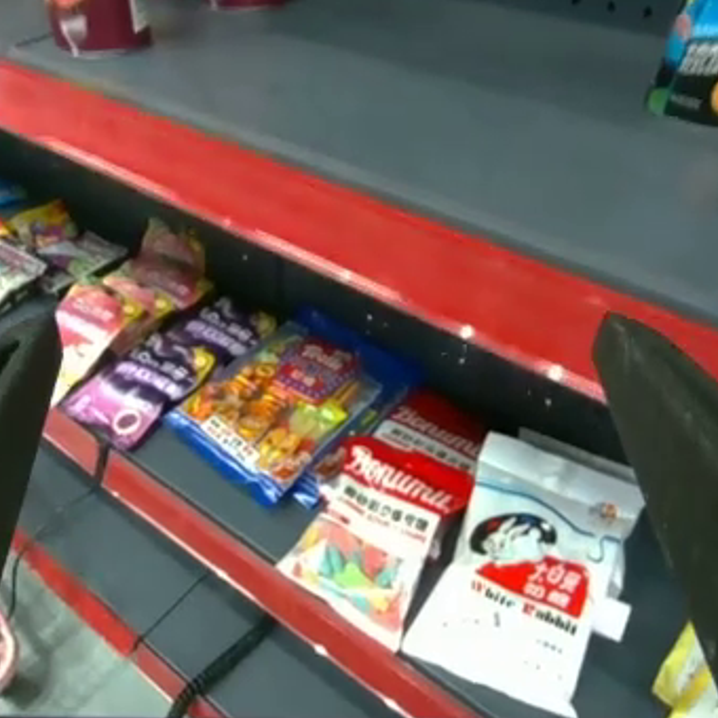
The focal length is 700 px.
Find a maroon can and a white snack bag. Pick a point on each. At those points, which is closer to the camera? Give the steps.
Maroon can: pixel (115, 32), depth ≈ 44.6 cm
White snack bag: pixel (505, 621), depth ≈ 58.2 cm
Compare the depths: 44.6 < 58.2
Closer: maroon can
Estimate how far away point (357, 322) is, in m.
0.830
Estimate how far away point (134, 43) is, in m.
0.458
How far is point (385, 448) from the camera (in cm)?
69.7
